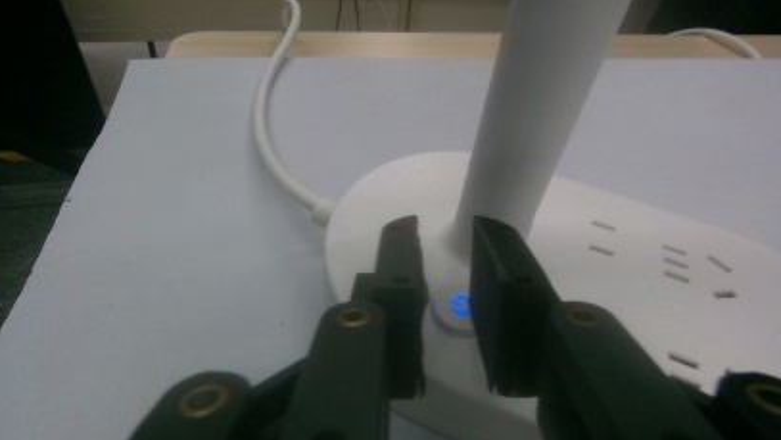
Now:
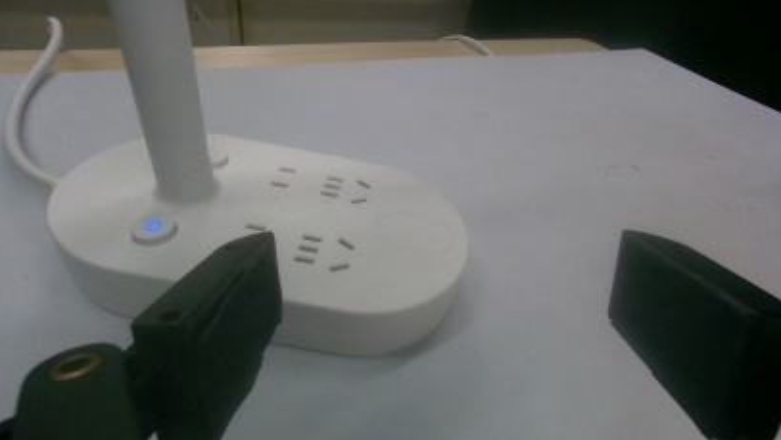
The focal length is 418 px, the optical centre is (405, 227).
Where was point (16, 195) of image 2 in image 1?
[263, 203]
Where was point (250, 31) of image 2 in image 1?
[416, 15]
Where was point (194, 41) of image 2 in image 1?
[365, 22]
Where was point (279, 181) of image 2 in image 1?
[599, 245]
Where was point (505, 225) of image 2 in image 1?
out of view
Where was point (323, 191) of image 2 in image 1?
[666, 269]
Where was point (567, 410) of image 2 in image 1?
out of view
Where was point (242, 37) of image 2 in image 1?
[408, 21]
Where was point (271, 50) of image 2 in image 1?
[490, 41]
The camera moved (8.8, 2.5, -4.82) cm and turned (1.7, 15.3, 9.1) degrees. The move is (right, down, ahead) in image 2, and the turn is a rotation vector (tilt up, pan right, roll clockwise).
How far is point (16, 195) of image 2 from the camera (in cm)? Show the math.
Match in image 1: (263, 203)
Lens distortion: small
Without the rotation = (263, 203) rotated by (-1.7, -15.3, -9.1) degrees = (122, 249)
Parallax in x = 122 - 16 = 106 px
Pixels from centre = 122 - 405 = -283 px
Depth = (focal length * move right - pixels from centre * move ahead) / parallax = (418 * 8.8 - (-283) * (-4.82)) / 106 = (3678.4 - 1364.06) / 106 = 2314.34 / 106 = 21.8 cm
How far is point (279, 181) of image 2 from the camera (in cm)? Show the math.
Match in image 1: (599, 245)
Lens distortion: small
Without the rotation = (599, 245) rotated by (-1.7, -15.3, -9.1) degrees = (477, 235)
Parallax in x = 477 - 279 = 198 px
Pixels from centre = 477 - 405 = 72 px
Depth = (focal length * move right - pixels from centre * move ahead) / parallax = (418 * 8.8 - 72 * (-4.82)) / 198 = (3678.4 - (-347.04)) / 198 = 4025.44 / 198 = 20.3 cm
